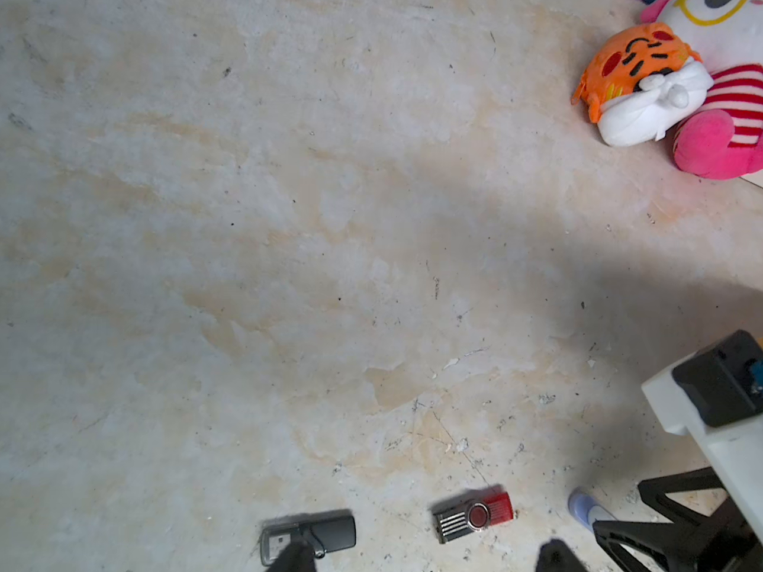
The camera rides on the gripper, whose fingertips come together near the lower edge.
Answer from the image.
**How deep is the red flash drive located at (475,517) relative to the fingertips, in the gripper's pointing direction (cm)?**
~11.9 cm.

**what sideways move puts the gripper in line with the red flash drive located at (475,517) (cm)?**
Right 2.6 cm.

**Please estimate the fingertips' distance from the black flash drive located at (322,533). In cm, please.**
~16.8 cm.

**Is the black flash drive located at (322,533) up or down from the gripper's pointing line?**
Down.

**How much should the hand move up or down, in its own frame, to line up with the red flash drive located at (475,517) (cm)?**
Down 13.1 cm.

